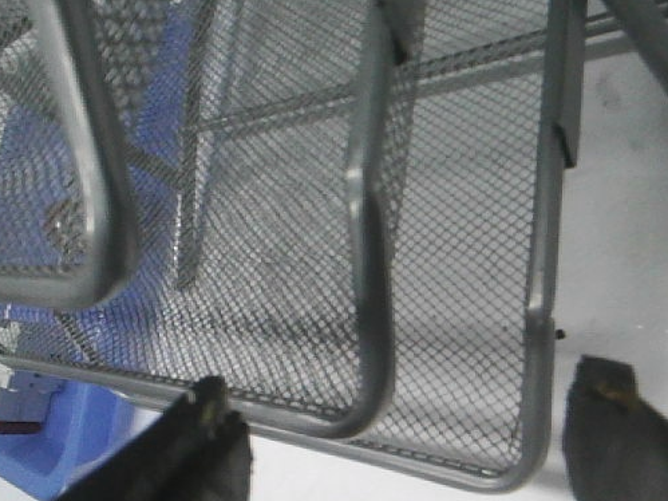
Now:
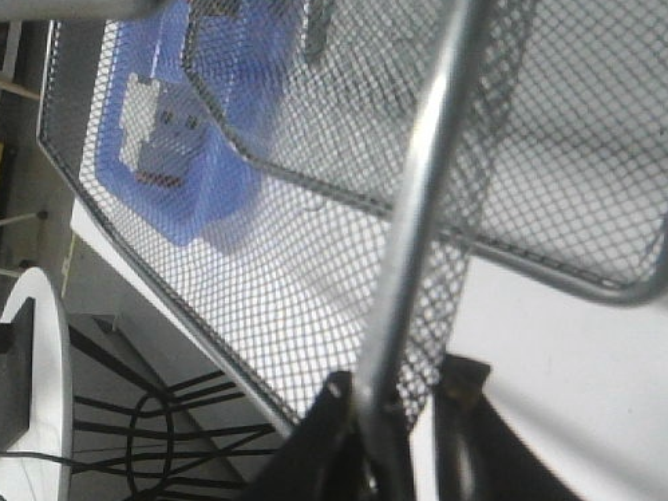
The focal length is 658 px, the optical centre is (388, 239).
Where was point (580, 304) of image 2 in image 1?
[468, 496]
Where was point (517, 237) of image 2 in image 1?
[403, 439]
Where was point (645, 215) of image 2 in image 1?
[505, 404]
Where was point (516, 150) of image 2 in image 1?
hidden
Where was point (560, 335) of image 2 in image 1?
out of view
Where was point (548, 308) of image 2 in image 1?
out of view
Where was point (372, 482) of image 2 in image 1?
moved
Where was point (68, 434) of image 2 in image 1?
out of view
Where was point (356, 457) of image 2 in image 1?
on the gripper
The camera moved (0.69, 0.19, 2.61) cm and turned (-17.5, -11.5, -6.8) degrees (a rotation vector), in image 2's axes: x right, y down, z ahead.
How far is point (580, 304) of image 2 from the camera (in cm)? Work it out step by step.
In image 1: (468, 496)
Lens distortion: small
With the camera's turn undone = (468, 496) rotated by (17.5, 11.5, 6.8) degrees = (578, 304)
Disparity in x = 578 − 580 = -2 px, too small to triangulate
Estimated depth ≈ 21.0 cm
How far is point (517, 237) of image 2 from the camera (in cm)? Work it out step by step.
In image 1: (403, 439)
Lens distortion: small
With the camera's turn undone = (403, 439) rotated by (17.5, 11.5, 6.8) degrees = (523, 242)
Disparity in x = 523 − 517 = 6 px, too small to triangulate
Estimated depth ≈ 23.3 cm
